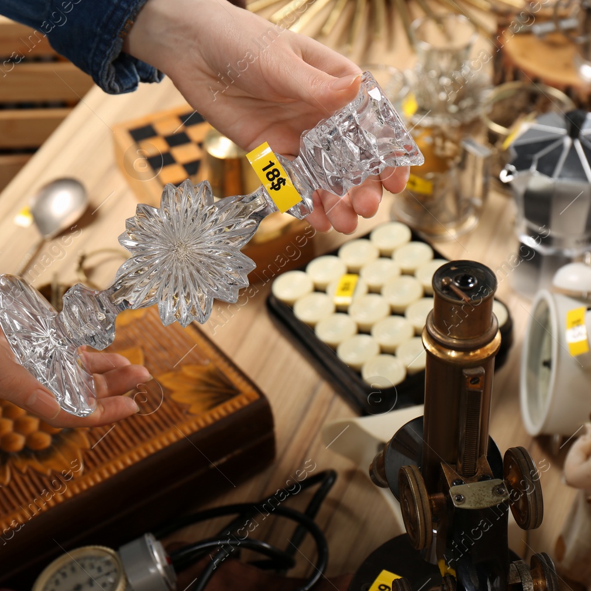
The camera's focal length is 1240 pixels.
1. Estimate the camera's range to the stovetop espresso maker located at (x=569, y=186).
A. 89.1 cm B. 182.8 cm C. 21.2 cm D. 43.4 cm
A
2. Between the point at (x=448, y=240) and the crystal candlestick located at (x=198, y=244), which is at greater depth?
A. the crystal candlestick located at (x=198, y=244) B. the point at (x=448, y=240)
B
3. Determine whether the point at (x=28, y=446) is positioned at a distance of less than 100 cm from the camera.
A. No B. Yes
B
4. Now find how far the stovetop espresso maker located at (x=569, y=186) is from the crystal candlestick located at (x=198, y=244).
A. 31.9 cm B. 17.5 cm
A
